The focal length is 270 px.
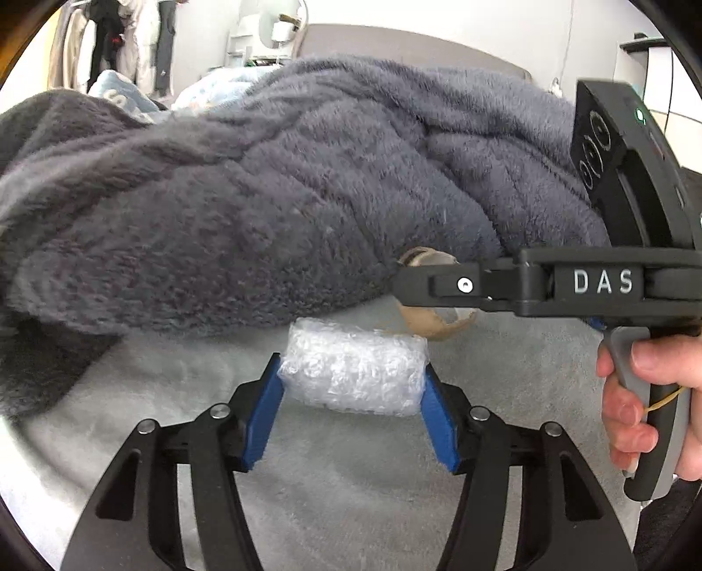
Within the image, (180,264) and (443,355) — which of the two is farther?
(443,355)

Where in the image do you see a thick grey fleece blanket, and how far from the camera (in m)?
(306, 188), 0.148 m

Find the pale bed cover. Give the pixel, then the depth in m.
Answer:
(329, 474), 0.098 m

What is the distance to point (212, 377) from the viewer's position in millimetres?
125

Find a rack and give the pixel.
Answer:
(127,39)

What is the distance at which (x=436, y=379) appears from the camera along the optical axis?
97 mm

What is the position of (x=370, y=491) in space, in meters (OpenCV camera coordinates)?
(0.009, 0.086, 0.093)

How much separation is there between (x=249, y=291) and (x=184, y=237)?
3.9cm

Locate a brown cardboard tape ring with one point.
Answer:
(432, 323)

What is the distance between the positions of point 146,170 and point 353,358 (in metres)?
0.13

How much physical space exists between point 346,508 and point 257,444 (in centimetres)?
5.4

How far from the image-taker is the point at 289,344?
11.2 cm

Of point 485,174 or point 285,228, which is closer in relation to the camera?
point 285,228

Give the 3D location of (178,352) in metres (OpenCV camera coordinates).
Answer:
(-0.099, 0.036, 0.131)

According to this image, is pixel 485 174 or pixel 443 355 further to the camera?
pixel 485 174

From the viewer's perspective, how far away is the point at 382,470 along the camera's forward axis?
0.10m

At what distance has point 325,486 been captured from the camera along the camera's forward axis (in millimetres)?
93

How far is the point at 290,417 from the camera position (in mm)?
117

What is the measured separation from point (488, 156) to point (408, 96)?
4.11 inches

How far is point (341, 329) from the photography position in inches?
4.64

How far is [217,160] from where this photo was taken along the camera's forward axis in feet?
0.44
